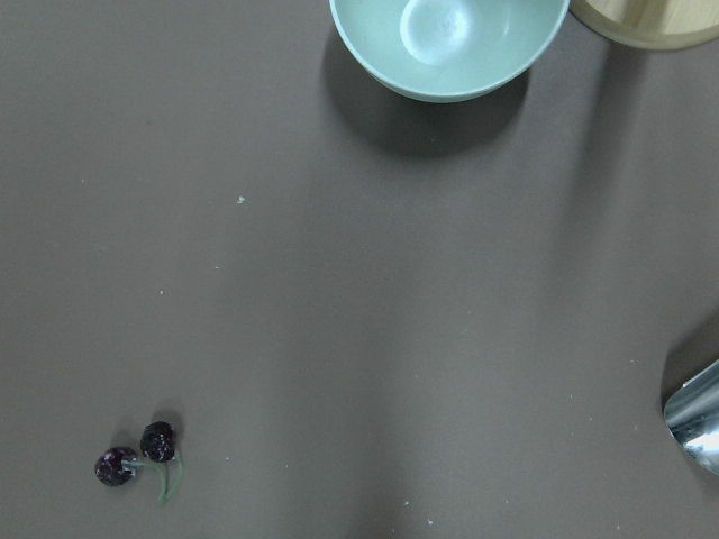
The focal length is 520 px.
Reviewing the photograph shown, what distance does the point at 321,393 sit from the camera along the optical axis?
34.7cm

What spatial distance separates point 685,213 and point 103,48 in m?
0.41

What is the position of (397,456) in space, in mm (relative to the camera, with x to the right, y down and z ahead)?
(24, 124, 341)

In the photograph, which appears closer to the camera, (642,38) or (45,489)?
(642,38)

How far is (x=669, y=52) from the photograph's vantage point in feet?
1.09

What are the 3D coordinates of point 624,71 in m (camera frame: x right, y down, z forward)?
(0.171, -0.128, 0.336)

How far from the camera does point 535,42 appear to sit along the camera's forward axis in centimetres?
29.7

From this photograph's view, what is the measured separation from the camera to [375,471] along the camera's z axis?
1.123ft

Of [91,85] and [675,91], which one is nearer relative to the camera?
[675,91]

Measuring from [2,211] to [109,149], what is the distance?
0.09 m

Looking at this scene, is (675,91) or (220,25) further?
(220,25)

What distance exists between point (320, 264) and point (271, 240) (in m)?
0.04

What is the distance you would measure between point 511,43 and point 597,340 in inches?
7.65

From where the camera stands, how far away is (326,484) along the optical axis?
34.5 cm

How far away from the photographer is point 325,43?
0.35 m

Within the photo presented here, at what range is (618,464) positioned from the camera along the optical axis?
1.081ft

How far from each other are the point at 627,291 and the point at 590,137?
10.2 centimetres

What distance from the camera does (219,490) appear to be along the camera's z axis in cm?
35.1

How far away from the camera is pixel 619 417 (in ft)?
1.08

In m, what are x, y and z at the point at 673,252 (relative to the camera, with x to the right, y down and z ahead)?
(0.199, -0.010, 0.330)

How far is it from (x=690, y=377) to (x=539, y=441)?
103mm
